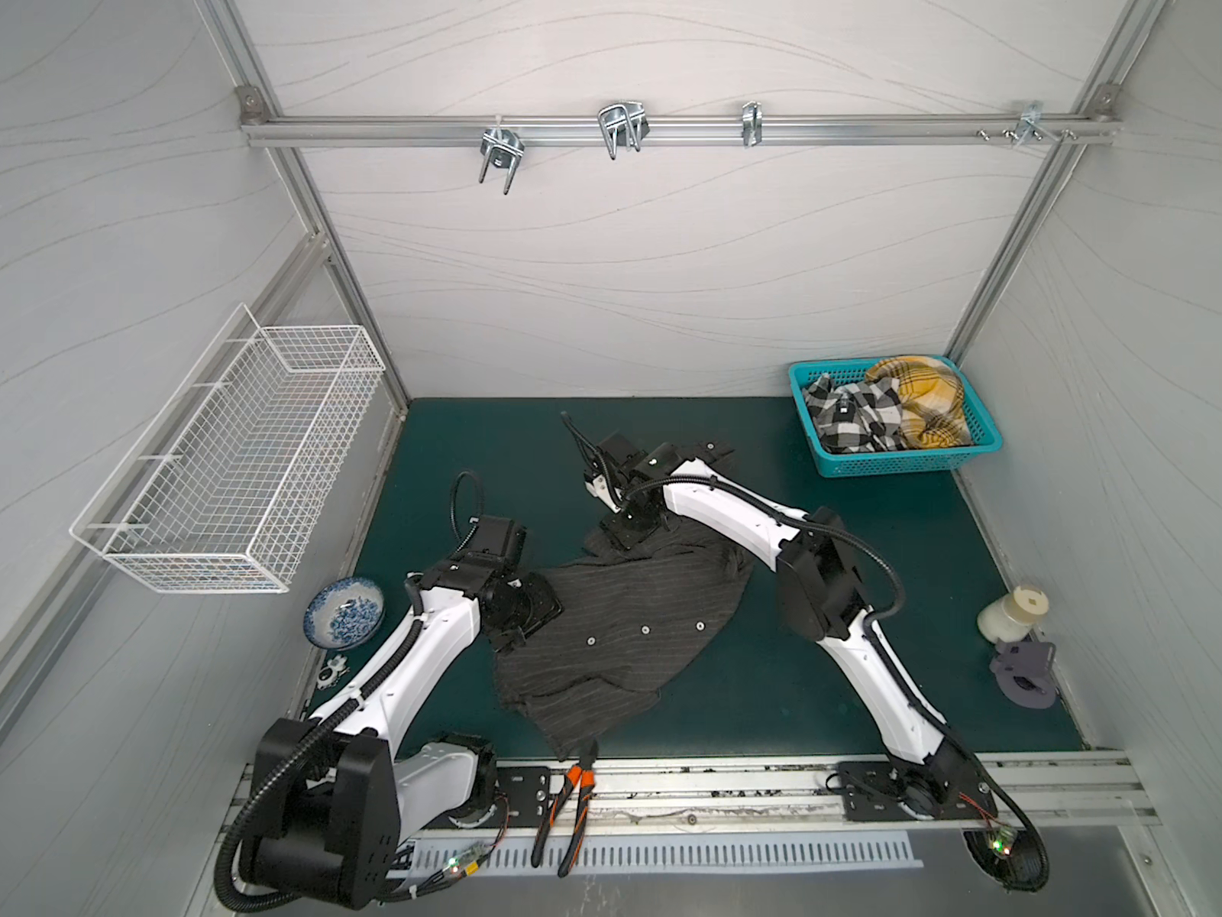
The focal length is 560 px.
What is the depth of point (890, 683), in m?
0.64
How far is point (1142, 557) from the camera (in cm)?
75.5
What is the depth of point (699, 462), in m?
0.72
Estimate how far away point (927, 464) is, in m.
1.08
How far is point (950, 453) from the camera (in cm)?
105.3
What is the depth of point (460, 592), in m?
0.58
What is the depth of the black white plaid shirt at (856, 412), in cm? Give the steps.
True size ≈ 17.5 cm
Endpoints: (812, 414), (901, 410)
Size in pixels = √((901 − 812)² + (414 − 410)²) = 89 px
Depth = focal length × true size / size in pixels = 560 × 17.5 / 89 = 110.1 cm
